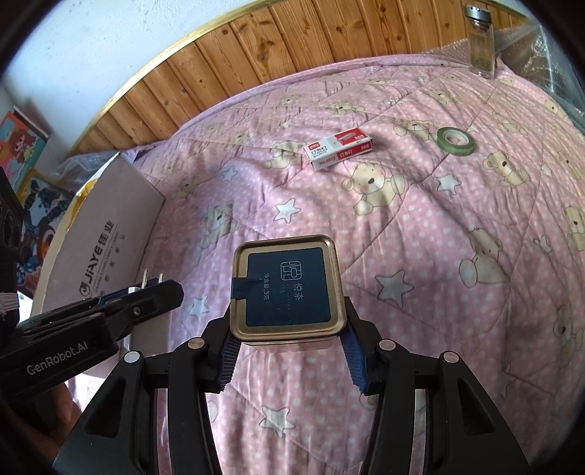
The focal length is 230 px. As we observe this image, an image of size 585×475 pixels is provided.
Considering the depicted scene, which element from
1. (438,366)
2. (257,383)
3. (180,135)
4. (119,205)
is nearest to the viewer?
(438,366)

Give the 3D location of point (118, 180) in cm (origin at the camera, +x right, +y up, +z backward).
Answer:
(-24.4, 8.8, -24.3)

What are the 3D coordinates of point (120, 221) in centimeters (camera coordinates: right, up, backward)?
(-23.3, 2.9, -24.7)

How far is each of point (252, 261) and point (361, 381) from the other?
68 millimetres

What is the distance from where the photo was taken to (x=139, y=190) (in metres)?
0.283

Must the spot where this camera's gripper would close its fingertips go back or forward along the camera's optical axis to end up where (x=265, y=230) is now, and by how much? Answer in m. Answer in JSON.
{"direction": "forward", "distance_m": 0.091}

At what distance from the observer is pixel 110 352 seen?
6.6 cm

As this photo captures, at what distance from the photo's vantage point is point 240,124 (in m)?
0.387

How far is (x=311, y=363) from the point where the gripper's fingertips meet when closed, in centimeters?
5.2

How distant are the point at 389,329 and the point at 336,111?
0.303 m

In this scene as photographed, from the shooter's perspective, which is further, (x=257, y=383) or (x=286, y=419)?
(x=257, y=383)

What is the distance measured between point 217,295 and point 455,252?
0.677 feet

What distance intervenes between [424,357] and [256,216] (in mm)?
203

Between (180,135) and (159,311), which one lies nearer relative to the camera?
(159,311)

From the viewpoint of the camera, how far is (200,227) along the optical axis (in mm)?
261

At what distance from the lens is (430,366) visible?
0.201 ft

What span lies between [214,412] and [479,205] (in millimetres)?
291

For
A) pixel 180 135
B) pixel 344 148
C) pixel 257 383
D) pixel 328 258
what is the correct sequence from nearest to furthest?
pixel 328 258
pixel 257 383
pixel 344 148
pixel 180 135

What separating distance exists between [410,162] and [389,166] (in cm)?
2.7

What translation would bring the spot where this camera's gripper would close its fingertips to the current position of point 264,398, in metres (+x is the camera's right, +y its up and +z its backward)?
(-0.020, -0.080, -0.008)

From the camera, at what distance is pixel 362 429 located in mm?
104

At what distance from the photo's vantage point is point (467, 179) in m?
0.163

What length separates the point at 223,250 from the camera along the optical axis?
0.739ft

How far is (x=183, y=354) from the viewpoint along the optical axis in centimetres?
6.9

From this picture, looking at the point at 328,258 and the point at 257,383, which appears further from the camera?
the point at 257,383

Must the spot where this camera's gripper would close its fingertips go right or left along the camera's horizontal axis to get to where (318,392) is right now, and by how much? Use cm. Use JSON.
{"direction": "right", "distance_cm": 1.9}

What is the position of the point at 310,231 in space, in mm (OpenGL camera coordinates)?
(19, 10, -200)
